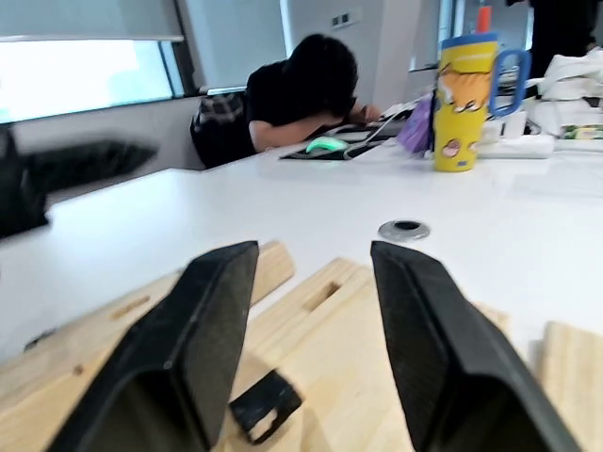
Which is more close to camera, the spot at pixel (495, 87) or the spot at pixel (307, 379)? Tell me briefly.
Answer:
The spot at pixel (307, 379) sits closer.
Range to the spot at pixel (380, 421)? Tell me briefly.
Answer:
5.1 in.
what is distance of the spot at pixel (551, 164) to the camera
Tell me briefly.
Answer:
Depth: 19.4 in.
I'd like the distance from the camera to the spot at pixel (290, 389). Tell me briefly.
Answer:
The camera is 5.2 in from the spot at pixel (290, 389).
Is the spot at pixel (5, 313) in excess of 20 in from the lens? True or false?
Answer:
False.
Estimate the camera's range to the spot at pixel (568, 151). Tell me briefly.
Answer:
Approximately 21.4 in.
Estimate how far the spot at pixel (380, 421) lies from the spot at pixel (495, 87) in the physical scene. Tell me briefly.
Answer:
They're about 21.3 in apart.
